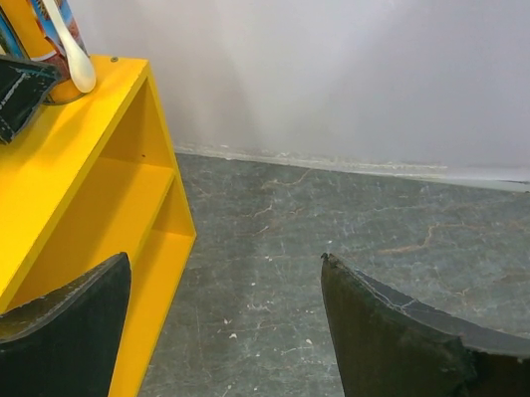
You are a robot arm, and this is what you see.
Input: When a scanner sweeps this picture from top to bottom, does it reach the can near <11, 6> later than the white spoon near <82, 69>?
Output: no
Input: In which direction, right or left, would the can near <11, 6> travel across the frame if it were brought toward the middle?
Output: right
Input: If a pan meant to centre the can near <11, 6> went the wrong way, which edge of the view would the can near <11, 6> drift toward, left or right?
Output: left
